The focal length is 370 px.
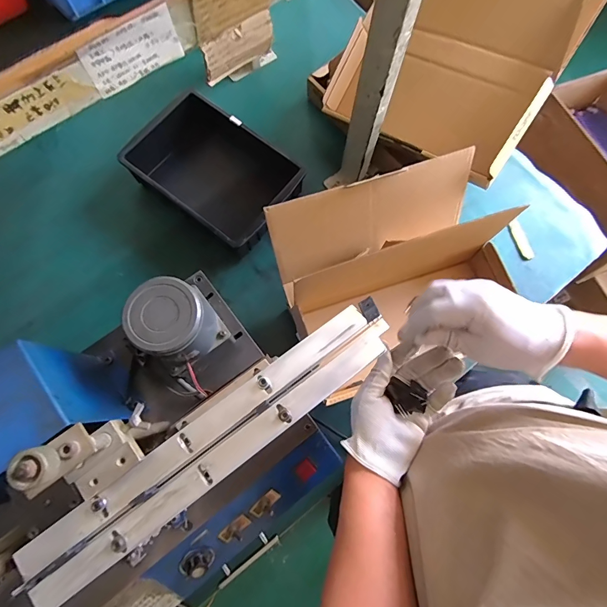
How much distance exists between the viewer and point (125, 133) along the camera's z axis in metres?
0.759

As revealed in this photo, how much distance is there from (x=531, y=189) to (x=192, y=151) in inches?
27.39

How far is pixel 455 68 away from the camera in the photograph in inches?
25.19

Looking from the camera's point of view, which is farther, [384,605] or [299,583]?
[299,583]

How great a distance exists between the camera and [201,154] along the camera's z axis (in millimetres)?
730

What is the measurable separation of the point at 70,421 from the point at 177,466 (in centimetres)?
10.1

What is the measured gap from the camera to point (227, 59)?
1.237 ft

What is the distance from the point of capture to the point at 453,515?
300mm

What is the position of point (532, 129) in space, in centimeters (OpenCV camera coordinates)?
(66.0, -50.3, 106.8)

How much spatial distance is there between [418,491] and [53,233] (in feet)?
2.671

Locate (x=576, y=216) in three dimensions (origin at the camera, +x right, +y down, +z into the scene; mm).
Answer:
(559, -179, 759)

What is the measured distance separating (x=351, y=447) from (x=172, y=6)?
435 mm

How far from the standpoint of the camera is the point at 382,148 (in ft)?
2.350

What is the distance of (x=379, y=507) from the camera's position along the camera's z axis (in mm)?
355

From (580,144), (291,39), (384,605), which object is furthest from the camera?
(580,144)

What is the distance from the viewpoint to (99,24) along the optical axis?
28.4 centimetres

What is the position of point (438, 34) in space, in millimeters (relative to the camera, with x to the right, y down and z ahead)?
(239, -478, 657)

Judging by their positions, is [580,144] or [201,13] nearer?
[201,13]

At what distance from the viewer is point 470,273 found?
2.105 feet

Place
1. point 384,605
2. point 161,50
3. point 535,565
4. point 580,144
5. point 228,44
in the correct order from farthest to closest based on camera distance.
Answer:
point 580,144 → point 228,44 → point 161,50 → point 384,605 → point 535,565

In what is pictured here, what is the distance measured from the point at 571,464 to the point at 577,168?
1.127 metres

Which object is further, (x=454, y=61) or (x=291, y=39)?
(x=291, y=39)

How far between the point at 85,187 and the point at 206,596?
30.92 inches
